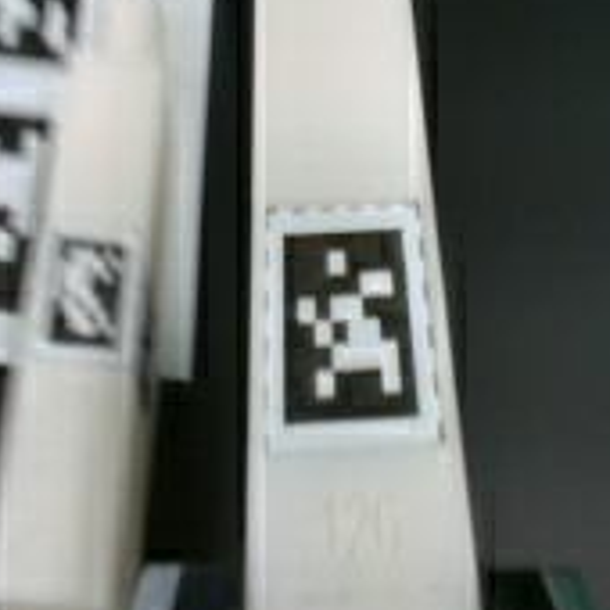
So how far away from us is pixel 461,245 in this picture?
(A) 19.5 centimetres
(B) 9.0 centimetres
A
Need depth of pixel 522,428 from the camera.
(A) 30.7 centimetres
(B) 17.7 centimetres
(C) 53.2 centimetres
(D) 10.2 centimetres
B
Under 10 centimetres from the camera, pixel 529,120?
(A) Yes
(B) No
B
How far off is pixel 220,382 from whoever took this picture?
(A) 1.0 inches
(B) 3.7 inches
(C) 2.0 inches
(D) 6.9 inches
D
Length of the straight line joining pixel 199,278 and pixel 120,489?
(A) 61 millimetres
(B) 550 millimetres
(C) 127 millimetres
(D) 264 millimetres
A
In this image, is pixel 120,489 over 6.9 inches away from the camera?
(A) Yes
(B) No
B
